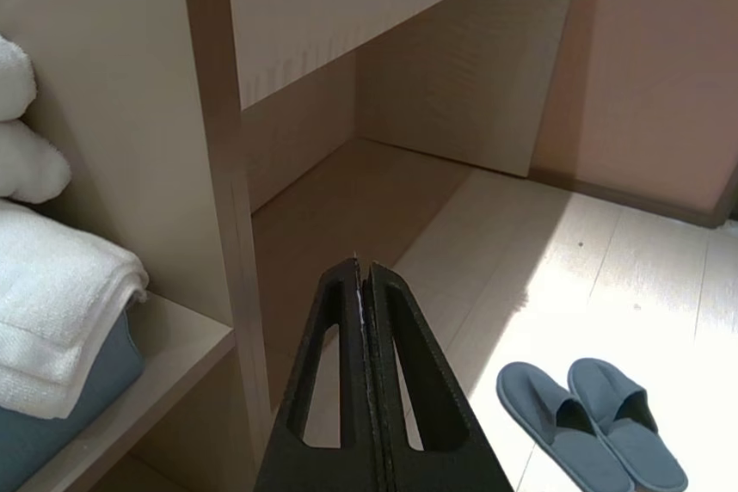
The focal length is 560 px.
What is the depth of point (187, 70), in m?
0.33
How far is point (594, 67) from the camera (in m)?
1.28
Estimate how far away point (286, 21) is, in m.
0.38
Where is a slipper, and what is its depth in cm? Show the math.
Pixel: (541, 404)
Edges: (546, 451), (586, 413)
Apparent size = sqrt((586 - 546)^2 + (451 - 413)^2) = 55 px
Actual size ≈ 8.9 cm
Distance = focal length * actual size / apparent size = 560 * 8.9 / 55 = 90.6 cm
